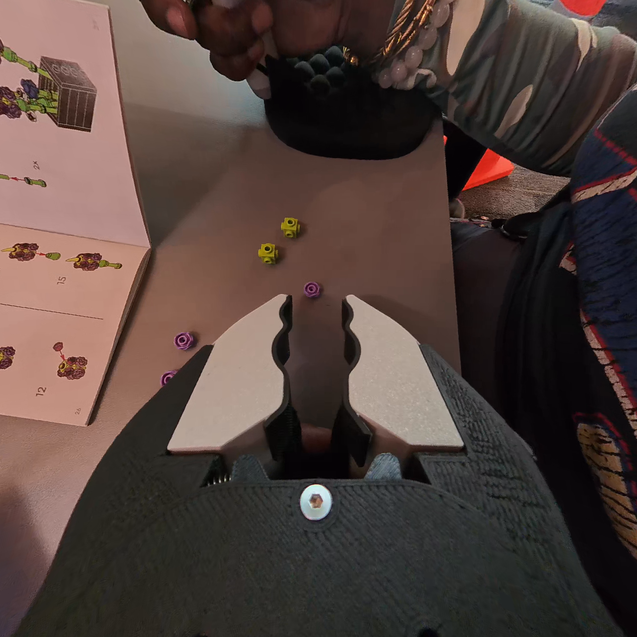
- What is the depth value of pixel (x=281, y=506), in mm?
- Pixel (x=281, y=506) sits about 49 mm away.
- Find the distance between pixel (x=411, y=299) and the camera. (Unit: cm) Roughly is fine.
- Roughly 17 cm.
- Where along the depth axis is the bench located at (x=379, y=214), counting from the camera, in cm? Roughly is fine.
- 18 cm from the camera.
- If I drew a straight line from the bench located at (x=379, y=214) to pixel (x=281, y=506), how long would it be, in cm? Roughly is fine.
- The distance is about 18 cm.
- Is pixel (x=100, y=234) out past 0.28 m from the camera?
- no
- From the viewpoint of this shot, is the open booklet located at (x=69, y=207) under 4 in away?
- no
